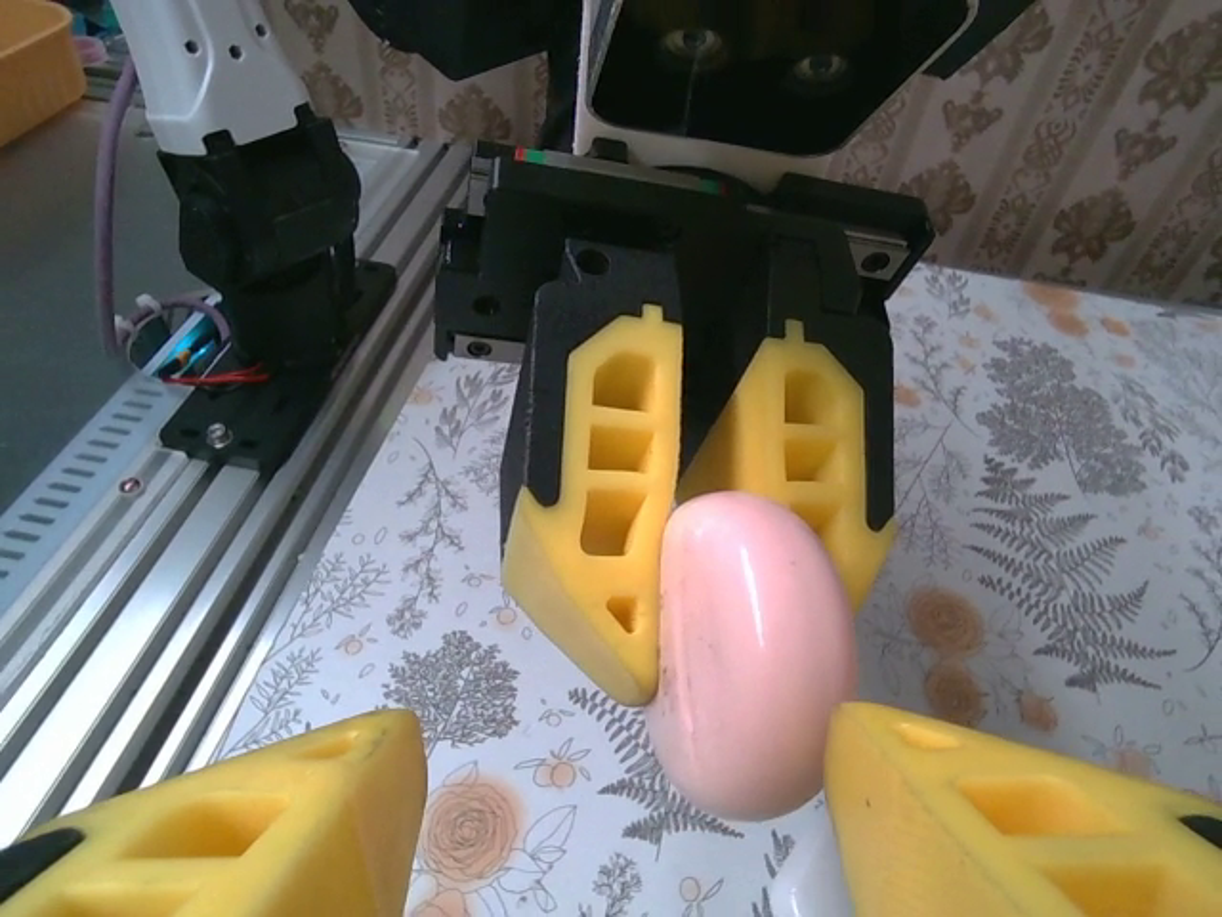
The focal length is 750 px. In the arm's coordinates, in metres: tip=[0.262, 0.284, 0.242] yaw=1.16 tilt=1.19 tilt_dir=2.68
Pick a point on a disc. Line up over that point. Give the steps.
Disc: pixel (755, 660)
Spot straight below the gripper: below the picture
Error right in the picture: about 0.017 m
Error up in the picture: about 0.011 m
Picture right, in the arm's axes = (cos(yaw), sin(yaw)) = (cos(1.16), sin(1.16)) = (0.399, 0.917)
Picture up, in the arm's axes = (-sin(yaw), cos(yaw)) = (-0.917, 0.399)
Move = error right * picture right + error up * picture up = 0.017 * (0.399, 0.917) + 0.011 * (-0.917, 0.399) = (-0.003, 0.020) m
Goal = tip + move = (0.262, 0.284) + (-0.003, 0.020) = (0.259, 0.304) m
Length of the move = sqrt((-0.003)^2 + 0.020^2) = 0.02022 m
Lined up before moving (within 0.02 m)? 0.02022 >= 0.02, so no
